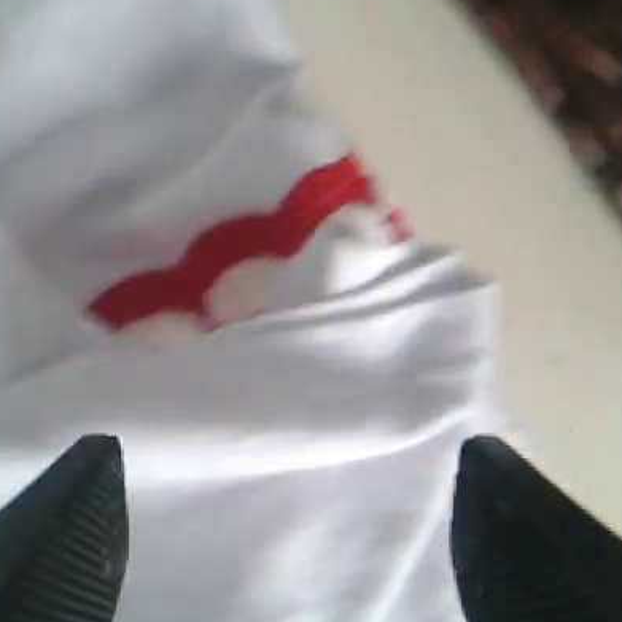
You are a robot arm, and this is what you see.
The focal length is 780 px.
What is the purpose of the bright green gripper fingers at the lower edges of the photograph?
The gripper fingers are not bright green but dark, nearly black, and such fingers are used for grasping objects.
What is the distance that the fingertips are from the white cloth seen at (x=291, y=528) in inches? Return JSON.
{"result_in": 4.0}
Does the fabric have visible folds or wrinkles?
Yes, it does.
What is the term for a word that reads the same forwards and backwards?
A palindrome.
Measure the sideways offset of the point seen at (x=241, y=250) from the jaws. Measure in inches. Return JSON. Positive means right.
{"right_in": -0.5}
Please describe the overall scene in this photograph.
A pale, wrinkled fabric covers most of the view and bears a partly visible red design with a wavy outline. It rests on a cream-coloured surface, with a blurry dark brown area in the upper right corner. Two dark gripper fingers appear at the lower left and lower right edges.
